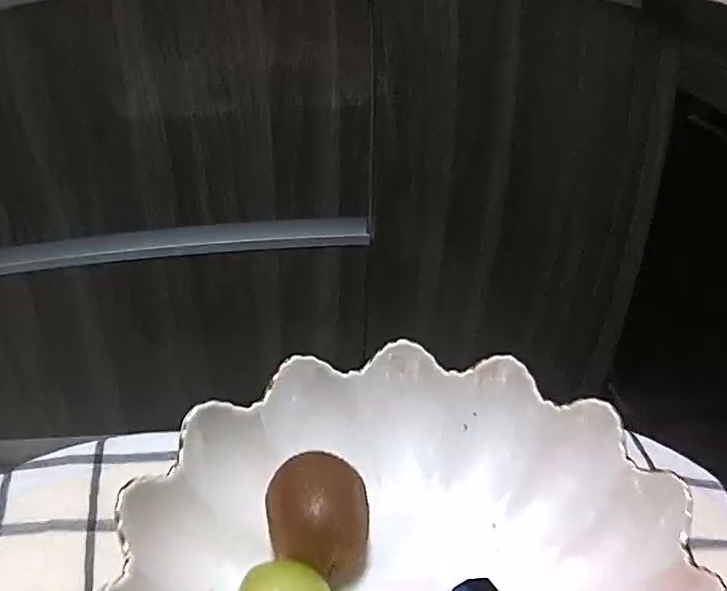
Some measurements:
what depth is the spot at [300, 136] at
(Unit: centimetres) 70.2
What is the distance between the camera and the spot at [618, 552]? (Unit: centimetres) 28.8
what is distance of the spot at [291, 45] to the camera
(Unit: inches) 25.3
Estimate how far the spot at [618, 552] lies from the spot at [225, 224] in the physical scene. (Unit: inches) 23.2
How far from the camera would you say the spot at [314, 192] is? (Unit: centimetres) 74.5
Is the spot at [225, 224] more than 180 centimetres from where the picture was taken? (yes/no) No.
